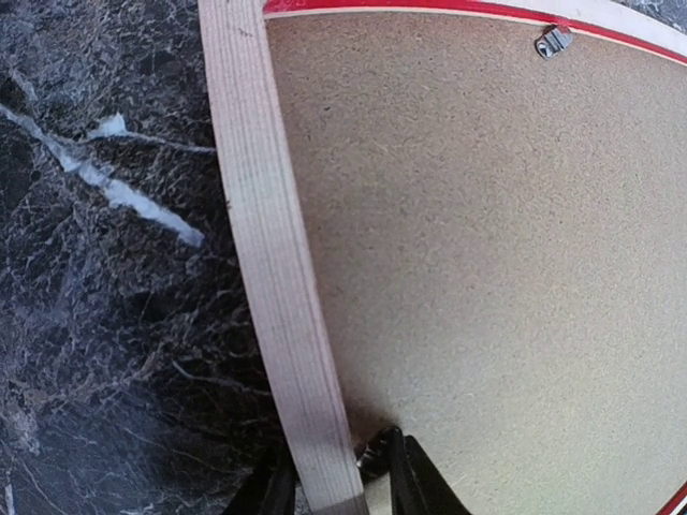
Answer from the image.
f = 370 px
Find a small metal clip and give the pixel. Return JSON.
=> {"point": [373, 456]}
